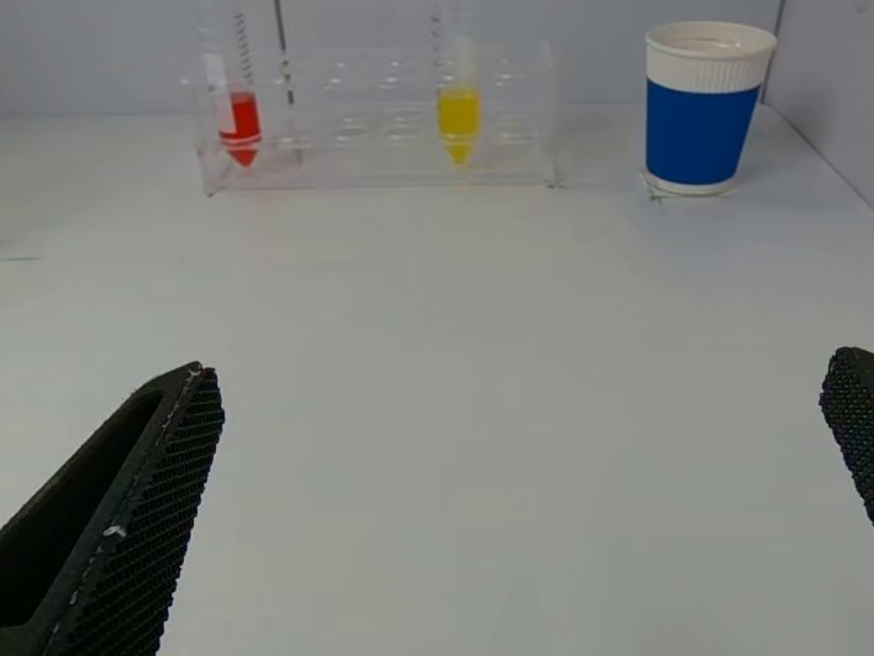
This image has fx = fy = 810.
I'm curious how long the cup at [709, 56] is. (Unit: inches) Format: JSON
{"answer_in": 4.3}

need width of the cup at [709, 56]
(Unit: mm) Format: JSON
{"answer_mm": 63}

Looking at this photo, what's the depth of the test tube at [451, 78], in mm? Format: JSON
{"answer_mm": 532}

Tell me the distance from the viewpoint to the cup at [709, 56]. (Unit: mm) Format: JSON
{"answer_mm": 460}

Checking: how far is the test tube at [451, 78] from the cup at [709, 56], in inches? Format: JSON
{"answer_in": 6.5}

